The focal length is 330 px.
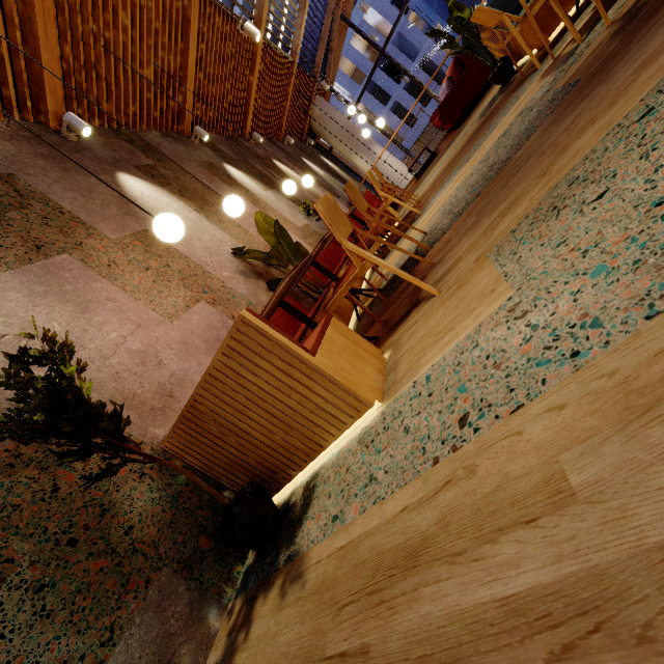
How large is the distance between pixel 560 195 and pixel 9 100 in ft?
16.9

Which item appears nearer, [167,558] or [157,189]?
[167,558]

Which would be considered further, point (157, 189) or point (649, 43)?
point (157, 189)

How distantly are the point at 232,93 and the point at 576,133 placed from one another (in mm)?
7972

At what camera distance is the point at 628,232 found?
895 millimetres

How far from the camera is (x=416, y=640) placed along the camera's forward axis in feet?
2.31

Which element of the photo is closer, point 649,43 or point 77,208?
point 649,43

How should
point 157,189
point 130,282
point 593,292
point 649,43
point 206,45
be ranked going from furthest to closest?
1. point 206,45
2. point 157,189
3. point 130,282
4. point 649,43
5. point 593,292

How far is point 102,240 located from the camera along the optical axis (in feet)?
10.1

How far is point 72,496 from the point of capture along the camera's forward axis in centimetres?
170

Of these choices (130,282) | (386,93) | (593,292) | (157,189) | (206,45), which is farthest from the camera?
(386,93)

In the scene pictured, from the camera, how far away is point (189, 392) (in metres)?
2.50

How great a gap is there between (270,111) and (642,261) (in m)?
11.0

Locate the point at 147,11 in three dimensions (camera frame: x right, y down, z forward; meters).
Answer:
(-2.61, -4.53, 4.70)

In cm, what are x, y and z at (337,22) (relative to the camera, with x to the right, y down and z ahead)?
(21, -1119, 1199)

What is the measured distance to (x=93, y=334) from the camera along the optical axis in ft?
7.82

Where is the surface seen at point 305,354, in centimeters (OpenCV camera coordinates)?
(-12, 10, 155)

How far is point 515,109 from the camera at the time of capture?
3.13m

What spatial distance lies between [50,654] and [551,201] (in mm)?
2739

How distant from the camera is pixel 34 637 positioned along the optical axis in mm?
1332

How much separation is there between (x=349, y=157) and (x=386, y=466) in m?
14.7

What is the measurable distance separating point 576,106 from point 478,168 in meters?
1.15

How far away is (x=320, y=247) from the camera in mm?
2826
